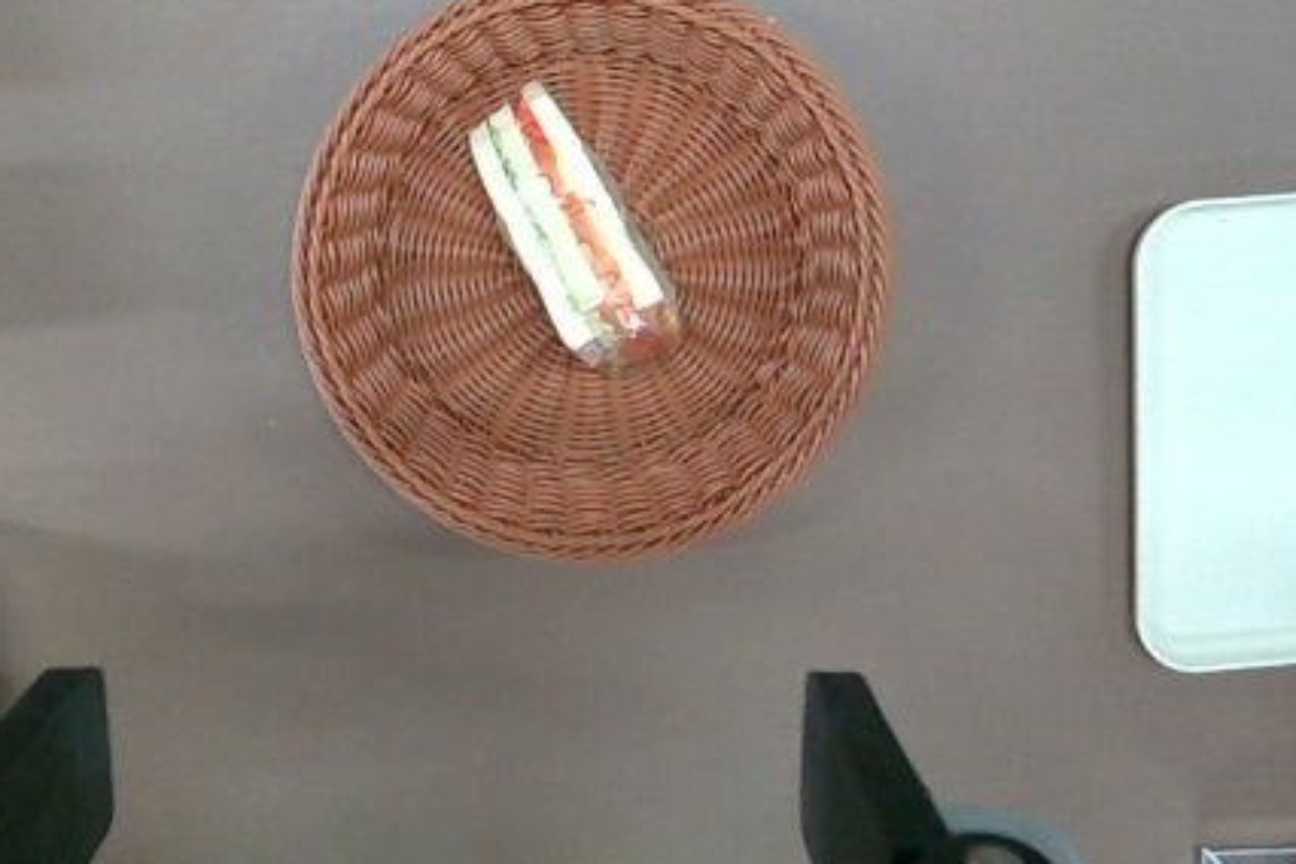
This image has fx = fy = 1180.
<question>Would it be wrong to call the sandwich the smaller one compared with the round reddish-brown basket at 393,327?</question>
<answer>No.</answer>
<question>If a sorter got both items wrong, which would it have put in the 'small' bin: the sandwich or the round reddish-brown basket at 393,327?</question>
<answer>The round reddish-brown basket.</answer>
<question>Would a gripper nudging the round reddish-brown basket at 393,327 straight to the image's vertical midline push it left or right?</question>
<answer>Right.</answer>
